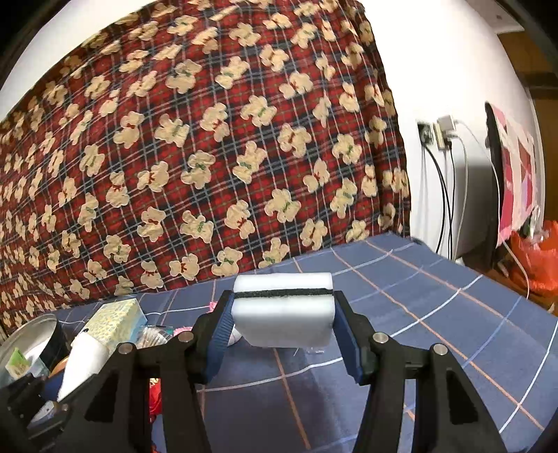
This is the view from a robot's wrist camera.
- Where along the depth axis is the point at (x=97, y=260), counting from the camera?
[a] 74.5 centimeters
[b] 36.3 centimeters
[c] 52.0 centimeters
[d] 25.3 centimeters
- [b] 36.3 centimeters
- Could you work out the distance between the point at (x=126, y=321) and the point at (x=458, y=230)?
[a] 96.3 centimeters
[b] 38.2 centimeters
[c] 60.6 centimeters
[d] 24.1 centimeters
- [a] 96.3 centimeters
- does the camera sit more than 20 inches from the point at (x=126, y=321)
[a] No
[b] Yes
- [a] No
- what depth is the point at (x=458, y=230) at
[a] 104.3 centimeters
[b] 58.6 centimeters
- [b] 58.6 centimeters
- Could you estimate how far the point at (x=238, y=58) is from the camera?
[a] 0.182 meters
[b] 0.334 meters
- [b] 0.334 meters
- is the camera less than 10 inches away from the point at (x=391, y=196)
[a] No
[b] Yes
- [a] No
